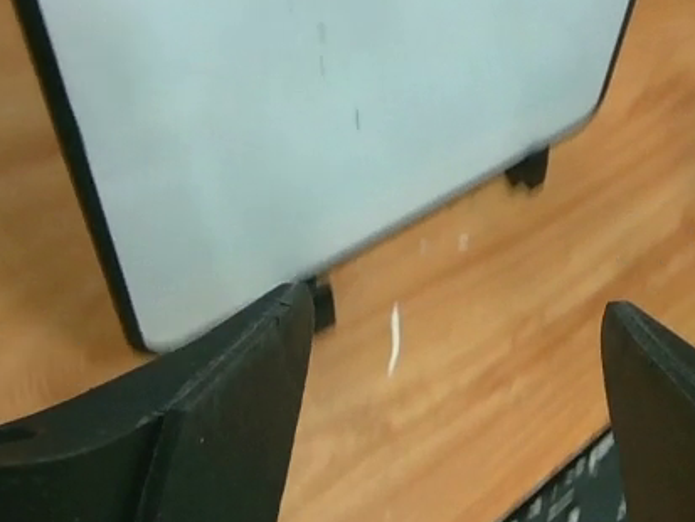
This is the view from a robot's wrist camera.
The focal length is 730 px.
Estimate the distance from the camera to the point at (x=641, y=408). 11 cm
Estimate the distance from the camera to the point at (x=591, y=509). 40 cm
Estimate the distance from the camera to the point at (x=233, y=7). 22 cm
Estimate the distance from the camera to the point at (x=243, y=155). 26 cm
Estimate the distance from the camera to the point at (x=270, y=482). 12 cm
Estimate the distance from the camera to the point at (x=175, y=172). 25 cm
